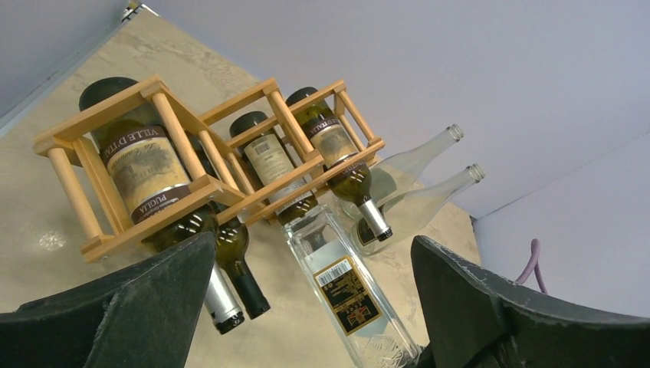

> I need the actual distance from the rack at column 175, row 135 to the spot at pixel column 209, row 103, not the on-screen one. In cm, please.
40.1 centimetres
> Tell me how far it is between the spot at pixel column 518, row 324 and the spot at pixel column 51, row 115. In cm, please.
61.2 centimetres
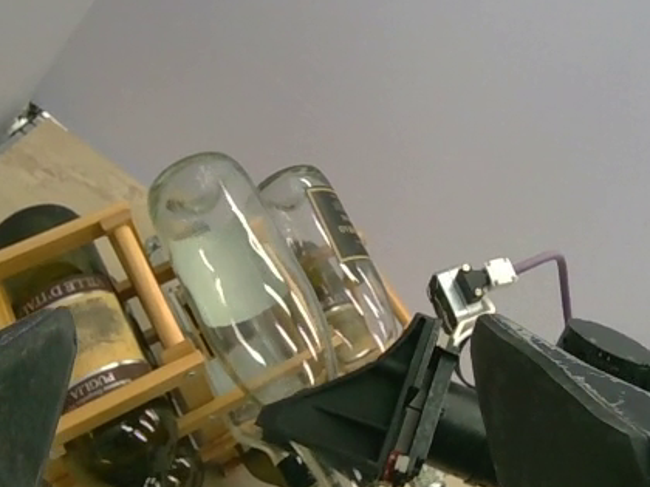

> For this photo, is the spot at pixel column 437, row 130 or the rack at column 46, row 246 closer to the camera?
the rack at column 46, row 246
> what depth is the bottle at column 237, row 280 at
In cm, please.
47.2 centimetres
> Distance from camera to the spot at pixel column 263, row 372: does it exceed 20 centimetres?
yes
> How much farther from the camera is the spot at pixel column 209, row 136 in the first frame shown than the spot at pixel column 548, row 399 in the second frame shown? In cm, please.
31.1 centimetres
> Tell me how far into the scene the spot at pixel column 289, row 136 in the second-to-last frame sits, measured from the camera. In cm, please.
56.5 centimetres
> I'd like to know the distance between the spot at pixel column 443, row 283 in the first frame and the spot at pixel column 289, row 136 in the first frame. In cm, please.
48.3 centimetres
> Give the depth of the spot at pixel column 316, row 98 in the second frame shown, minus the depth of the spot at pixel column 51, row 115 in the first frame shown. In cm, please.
41.5 centimetres
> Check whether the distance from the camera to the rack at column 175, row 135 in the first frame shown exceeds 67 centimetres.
no
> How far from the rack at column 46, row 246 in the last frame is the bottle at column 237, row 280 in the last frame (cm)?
13.0 centimetres
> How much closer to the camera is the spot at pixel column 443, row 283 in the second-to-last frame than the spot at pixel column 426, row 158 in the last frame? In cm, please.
81.4 centimetres
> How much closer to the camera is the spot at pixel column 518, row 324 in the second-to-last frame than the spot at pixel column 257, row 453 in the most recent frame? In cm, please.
54.8 centimetres
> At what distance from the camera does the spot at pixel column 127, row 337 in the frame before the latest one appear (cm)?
8.2 centimetres
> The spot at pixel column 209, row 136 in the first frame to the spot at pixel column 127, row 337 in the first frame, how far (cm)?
36.4 centimetres
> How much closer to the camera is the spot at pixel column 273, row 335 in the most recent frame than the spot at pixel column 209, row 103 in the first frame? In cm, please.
21.2 centimetres
